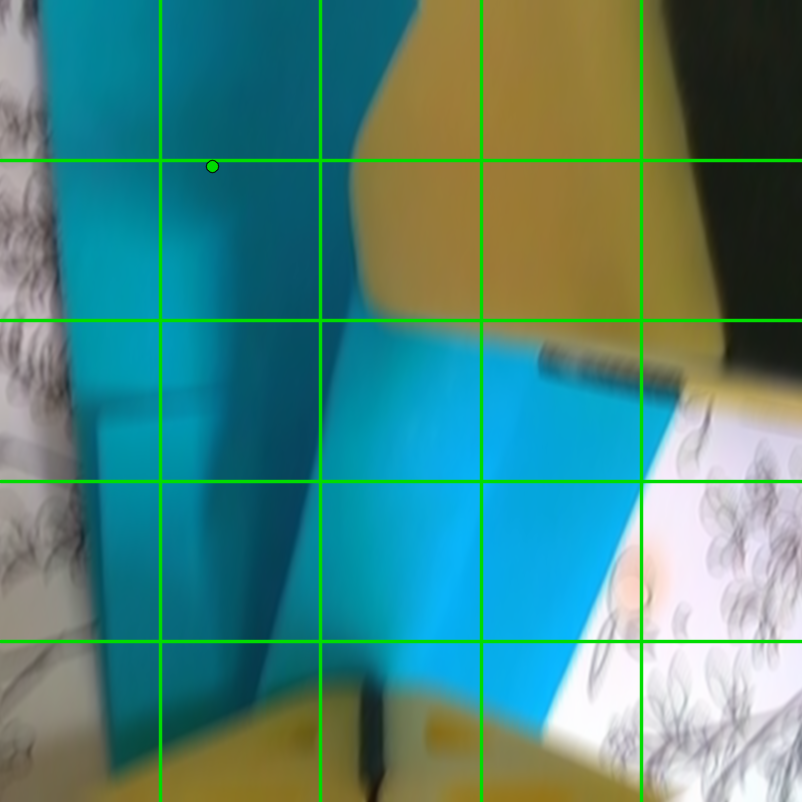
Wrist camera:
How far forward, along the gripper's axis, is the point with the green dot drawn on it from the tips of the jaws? 2.6 cm
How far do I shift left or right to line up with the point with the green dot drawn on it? left by 1.6 cm
